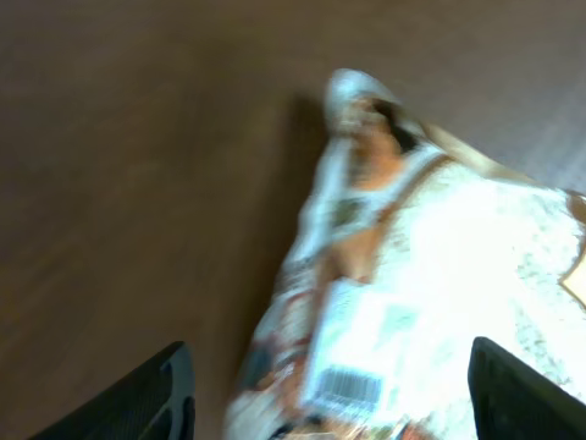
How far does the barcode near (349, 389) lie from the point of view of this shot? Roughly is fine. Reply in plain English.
Around 15 cm.
